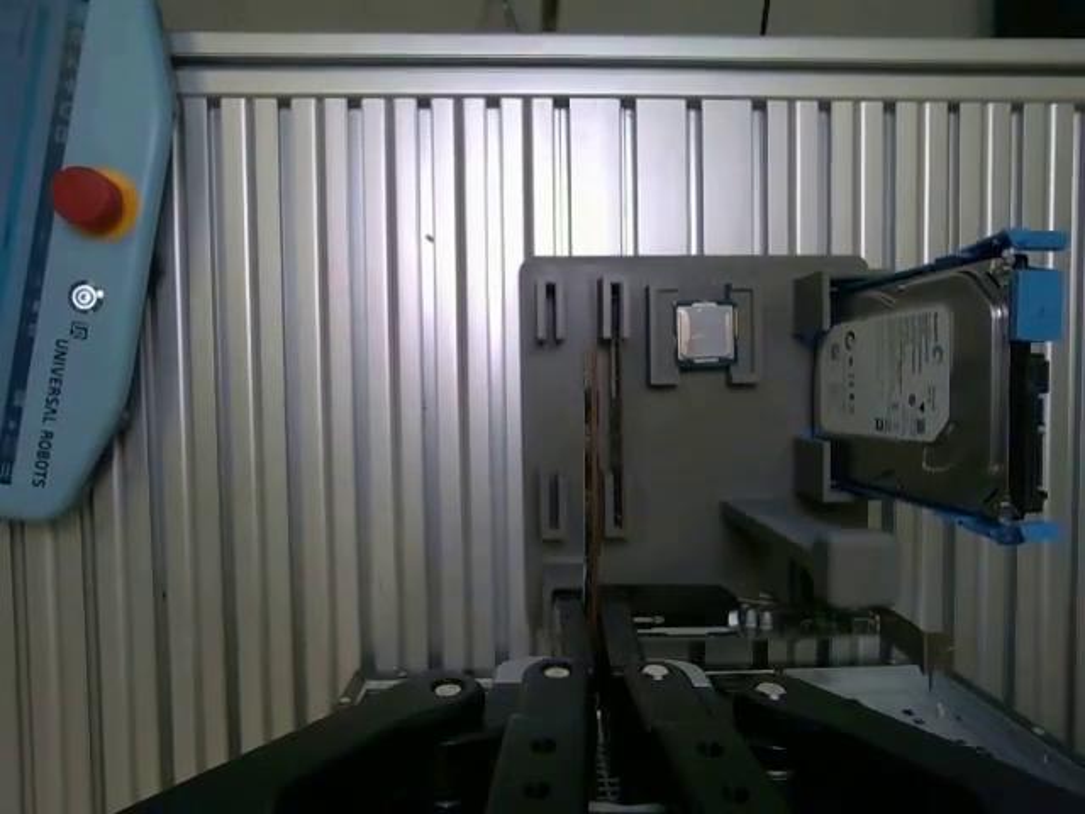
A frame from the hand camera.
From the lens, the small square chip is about 37.7 cm away.
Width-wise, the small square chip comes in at 3.3 cm.
